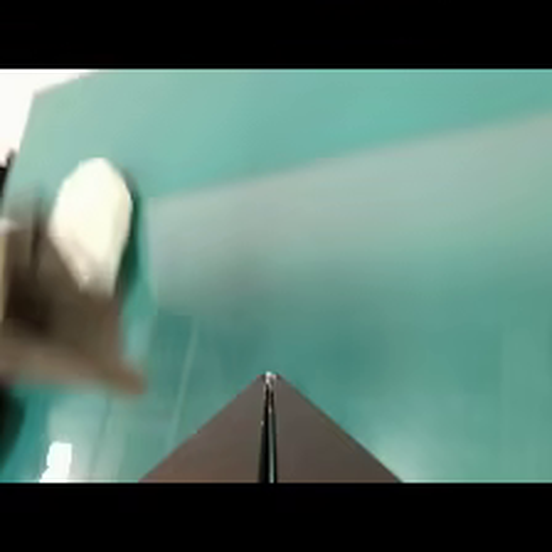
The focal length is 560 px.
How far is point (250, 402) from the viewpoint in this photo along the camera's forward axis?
0.476 feet

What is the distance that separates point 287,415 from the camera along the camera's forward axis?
0.141 meters

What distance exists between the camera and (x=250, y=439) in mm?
123

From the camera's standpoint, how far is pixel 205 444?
0.121 meters

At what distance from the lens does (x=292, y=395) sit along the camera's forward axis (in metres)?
0.153

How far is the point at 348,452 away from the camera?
0.387 ft

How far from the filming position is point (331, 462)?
0.369 feet
